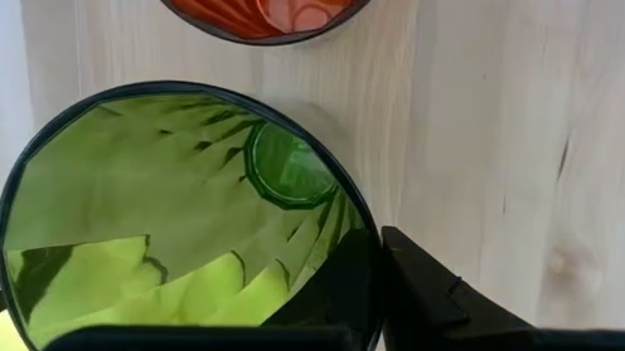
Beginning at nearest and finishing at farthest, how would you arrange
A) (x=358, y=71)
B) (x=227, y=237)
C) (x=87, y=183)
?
(x=87, y=183)
(x=227, y=237)
(x=358, y=71)

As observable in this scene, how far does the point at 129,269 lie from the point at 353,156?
0.496 feet

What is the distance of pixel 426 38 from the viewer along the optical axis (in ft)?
0.894

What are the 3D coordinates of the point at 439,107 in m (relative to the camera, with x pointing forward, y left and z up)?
(0.280, -0.088, 0.048)

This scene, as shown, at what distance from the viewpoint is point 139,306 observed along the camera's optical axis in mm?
136

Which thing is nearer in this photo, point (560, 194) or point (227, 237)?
point (227, 237)

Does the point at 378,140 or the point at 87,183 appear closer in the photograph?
the point at 87,183

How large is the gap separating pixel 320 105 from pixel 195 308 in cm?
14.9

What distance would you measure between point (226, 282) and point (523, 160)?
0.231 meters

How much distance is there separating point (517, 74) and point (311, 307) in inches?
10.52

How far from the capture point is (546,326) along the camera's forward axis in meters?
0.301

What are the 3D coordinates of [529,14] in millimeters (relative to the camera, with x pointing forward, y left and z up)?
(265, -147, 109)

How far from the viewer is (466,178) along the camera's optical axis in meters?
0.287

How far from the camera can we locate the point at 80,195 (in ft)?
0.433

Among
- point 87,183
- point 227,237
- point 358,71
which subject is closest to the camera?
point 87,183

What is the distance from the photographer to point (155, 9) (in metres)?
0.249

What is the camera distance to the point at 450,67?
10.82 inches

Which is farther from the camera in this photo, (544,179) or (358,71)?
(544,179)

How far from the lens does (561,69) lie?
270 mm

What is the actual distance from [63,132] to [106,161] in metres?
0.016

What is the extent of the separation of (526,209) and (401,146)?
0.115 m

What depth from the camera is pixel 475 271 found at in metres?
0.298

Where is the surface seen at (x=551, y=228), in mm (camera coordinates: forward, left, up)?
(289, -175, -39)
